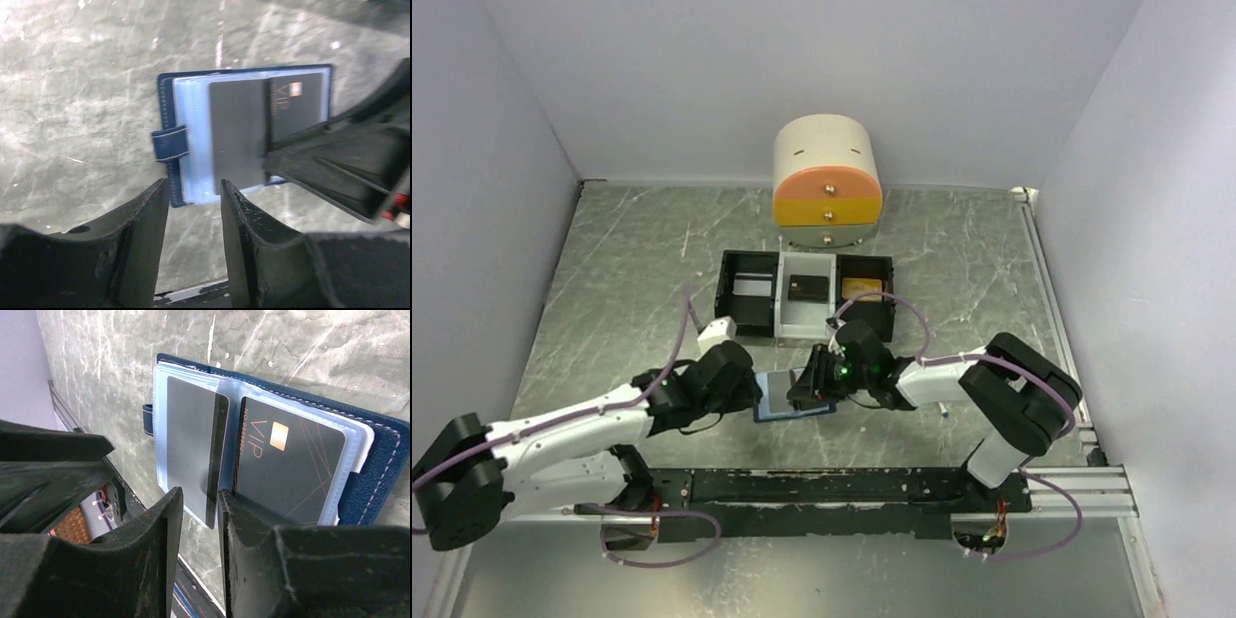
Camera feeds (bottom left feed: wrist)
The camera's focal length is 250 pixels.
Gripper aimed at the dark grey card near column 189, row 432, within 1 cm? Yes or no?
No.

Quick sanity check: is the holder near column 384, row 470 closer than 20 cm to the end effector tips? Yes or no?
Yes.

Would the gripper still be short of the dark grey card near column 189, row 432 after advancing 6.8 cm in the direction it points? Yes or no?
No.

